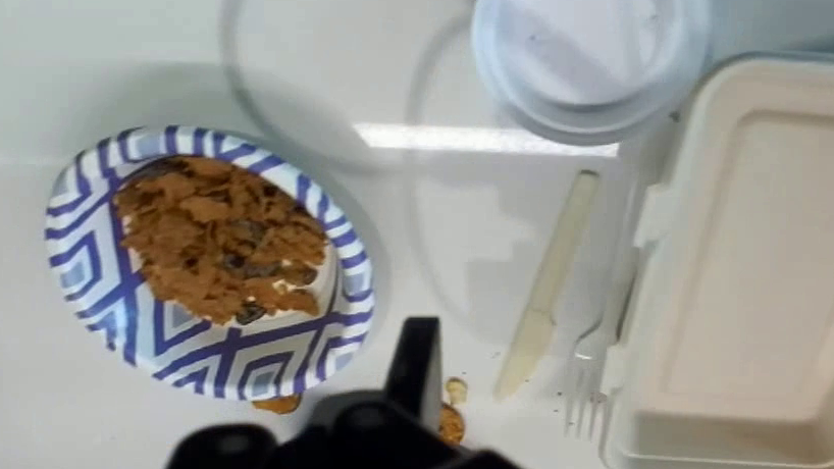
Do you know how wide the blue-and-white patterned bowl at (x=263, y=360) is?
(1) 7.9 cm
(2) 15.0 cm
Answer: 2
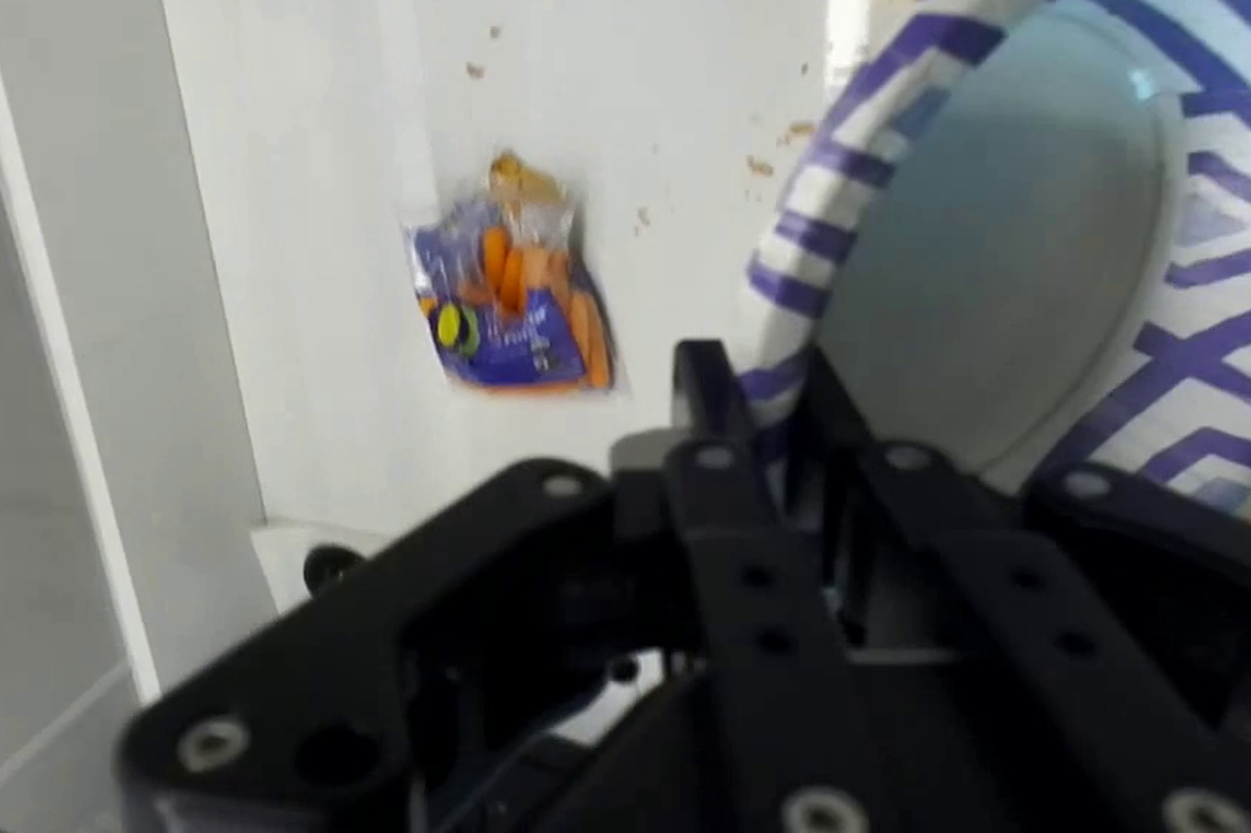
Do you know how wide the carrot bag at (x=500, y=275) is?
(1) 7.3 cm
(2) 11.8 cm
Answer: 1
